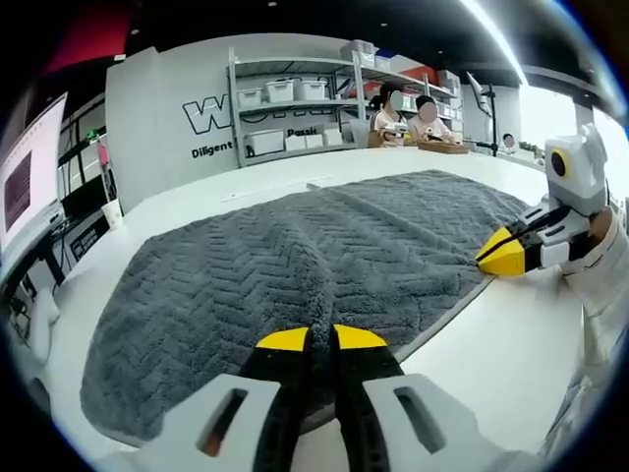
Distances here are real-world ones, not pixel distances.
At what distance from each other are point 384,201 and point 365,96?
3.207 meters

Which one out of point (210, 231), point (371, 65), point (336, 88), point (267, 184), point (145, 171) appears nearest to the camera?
point (210, 231)

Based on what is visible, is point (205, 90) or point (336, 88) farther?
point (336, 88)

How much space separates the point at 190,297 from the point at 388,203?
282 mm

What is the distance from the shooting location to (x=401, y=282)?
14.8cm

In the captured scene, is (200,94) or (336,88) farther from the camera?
(336,88)

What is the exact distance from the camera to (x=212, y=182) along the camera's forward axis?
729mm

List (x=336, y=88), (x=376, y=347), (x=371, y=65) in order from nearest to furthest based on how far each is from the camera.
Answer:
(x=376, y=347) < (x=371, y=65) < (x=336, y=88)

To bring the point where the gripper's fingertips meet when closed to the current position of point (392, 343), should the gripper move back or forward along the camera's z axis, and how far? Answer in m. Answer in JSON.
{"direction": "back", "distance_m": 0.021}

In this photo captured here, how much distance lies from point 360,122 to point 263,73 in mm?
1560

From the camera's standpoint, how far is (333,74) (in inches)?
95.77

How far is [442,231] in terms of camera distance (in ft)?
0.683

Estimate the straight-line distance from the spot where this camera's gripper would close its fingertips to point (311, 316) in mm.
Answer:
7

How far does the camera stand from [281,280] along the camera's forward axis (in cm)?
16.5

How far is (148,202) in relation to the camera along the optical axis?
0.677m

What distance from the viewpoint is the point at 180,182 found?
2.159 metres

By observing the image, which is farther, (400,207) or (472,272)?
(400,207)

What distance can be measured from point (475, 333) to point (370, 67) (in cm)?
310.6

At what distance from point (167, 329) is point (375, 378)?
148 millimetres

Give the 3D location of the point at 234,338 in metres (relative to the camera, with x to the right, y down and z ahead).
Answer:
(-0.054, 0.066, 0.115)

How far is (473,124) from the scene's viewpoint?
3.652 m

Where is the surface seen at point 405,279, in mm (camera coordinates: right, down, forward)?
(68, 34, 150)

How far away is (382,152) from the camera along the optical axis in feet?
3.129

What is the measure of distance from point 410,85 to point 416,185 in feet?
12.363

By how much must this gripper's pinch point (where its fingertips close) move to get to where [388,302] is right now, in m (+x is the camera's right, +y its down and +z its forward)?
(0.051, -0.005, 0.008)

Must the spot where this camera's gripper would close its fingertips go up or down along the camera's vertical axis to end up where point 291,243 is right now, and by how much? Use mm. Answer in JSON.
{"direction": "up", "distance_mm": 42}

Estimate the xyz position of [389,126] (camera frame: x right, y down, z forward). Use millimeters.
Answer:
(545, -833, 1361)
